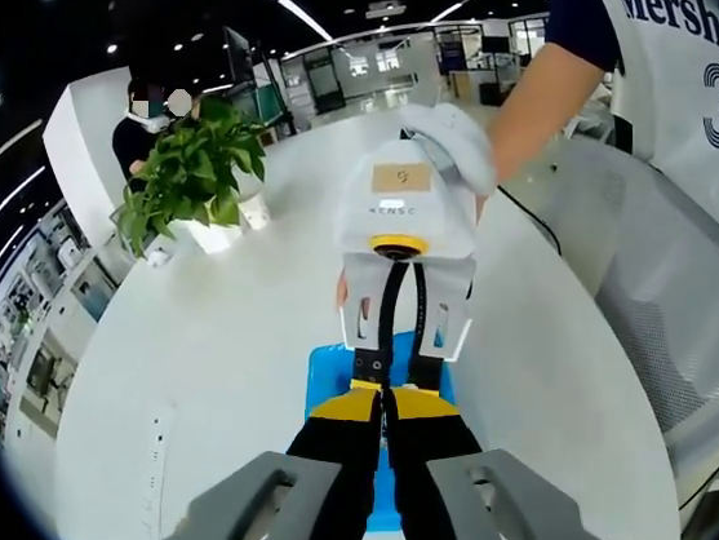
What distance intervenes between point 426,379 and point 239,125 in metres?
0.561

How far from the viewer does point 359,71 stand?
437.1cm

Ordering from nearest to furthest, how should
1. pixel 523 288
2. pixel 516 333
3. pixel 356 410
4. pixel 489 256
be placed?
pixel 356 410
pixel 516 333
pixel 523 288
pixel 489 256

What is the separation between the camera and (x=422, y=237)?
11.3 centimetres

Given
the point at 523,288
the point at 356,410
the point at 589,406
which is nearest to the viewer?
the point at 356,410

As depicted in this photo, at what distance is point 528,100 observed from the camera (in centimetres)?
17.2

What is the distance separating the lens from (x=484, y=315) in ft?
0.930

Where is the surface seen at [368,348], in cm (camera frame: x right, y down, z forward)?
(0.5, 5.0, 17.1)

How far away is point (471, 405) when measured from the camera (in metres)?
0.215

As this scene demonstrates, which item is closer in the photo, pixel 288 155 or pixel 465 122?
pixel 465 122

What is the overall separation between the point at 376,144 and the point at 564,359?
0.892 metres

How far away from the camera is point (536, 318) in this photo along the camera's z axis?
0.256 m

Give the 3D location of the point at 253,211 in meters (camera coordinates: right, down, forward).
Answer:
(-0.243, -0.133, 0.582)

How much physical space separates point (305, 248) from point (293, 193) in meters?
0.316

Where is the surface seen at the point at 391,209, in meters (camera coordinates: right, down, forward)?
(0.013, -0.025, 0.110)

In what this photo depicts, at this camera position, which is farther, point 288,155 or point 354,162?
point 288,155

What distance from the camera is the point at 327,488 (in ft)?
0.151

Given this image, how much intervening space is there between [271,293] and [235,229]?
270mm

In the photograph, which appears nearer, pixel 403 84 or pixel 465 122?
pixel 465 122

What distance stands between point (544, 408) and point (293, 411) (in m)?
0.252

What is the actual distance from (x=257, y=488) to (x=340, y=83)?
5.878 m

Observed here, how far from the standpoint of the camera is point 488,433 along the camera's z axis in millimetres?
190

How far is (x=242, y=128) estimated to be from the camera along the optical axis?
0.473 m
